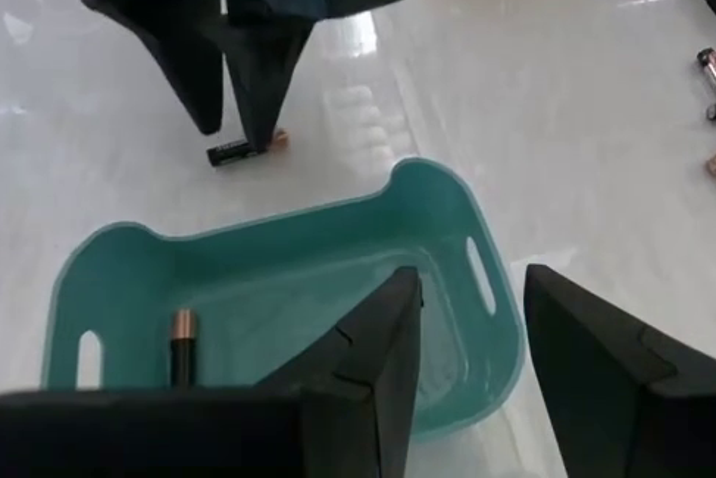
Input: Determine whether the gripper fingers lie to the left or right of the small dark gold-ended battery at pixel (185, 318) in image coordinates. Return JSON.
Output: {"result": "right"}
Input: if the gripper stays where it is, does the green tray at pixel (271, 277) have to go left to line up with it? Return JSON.
Output: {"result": false}
